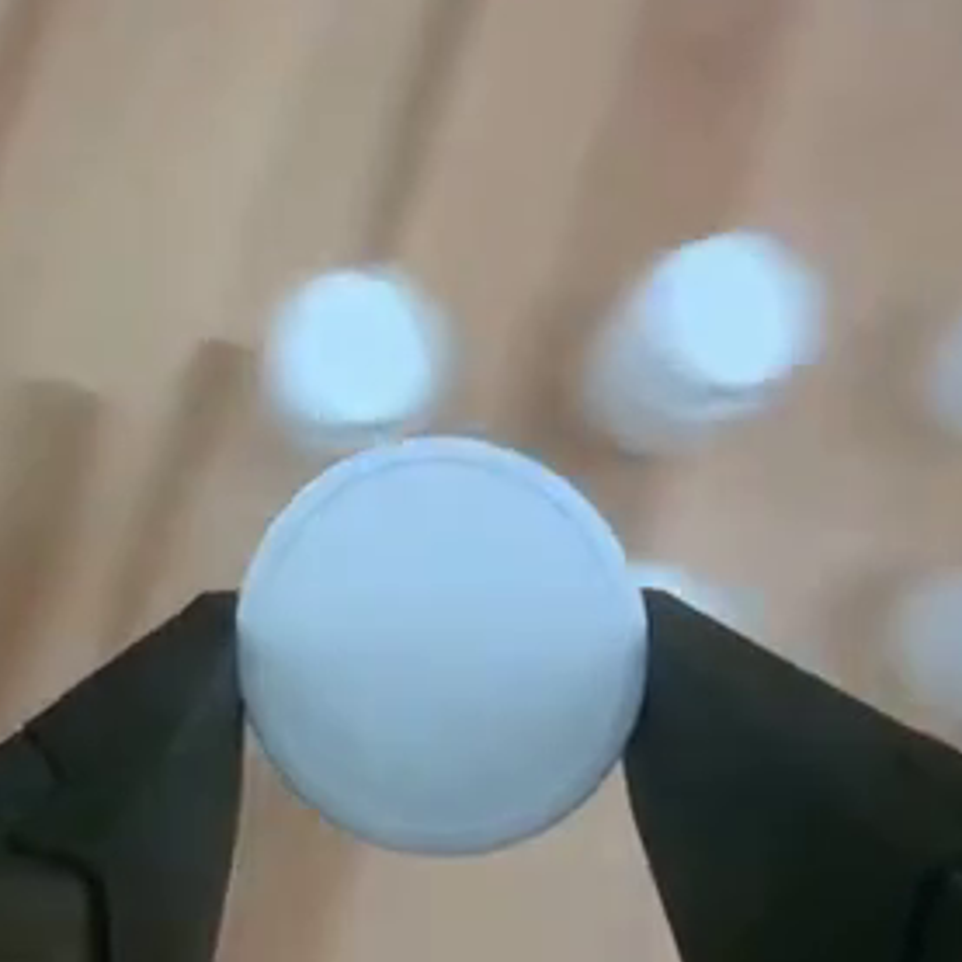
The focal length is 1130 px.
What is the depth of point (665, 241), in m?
0.320
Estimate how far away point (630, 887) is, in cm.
28.9
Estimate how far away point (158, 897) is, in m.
0.071
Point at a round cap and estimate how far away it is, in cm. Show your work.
Location: (439, 619)
Endpoints: (441, 439), (441, 852)
Size in pixels = 852 - 439 = 413 px
True size ≈ 3.5 cm
Distance from the camera = focal length × true size / size in pixels = 1130 × 3.5 / 413 = 9.6 cm
